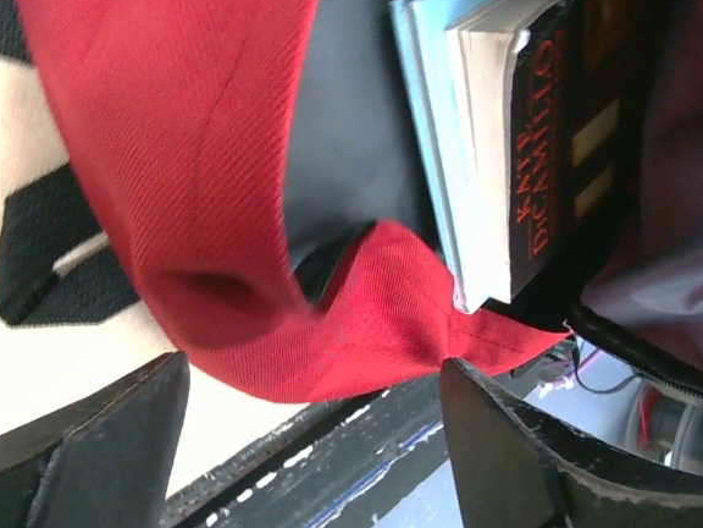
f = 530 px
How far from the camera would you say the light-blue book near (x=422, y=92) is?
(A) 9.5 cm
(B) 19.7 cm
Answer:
B
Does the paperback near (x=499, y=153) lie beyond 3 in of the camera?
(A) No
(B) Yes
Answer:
B
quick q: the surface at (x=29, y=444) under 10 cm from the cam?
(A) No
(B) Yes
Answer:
B
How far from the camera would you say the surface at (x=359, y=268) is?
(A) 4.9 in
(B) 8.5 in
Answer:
B
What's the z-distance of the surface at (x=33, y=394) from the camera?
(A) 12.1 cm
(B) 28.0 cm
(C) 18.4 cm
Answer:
C
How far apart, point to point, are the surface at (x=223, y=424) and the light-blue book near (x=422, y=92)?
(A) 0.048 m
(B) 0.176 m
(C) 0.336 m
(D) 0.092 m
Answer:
B
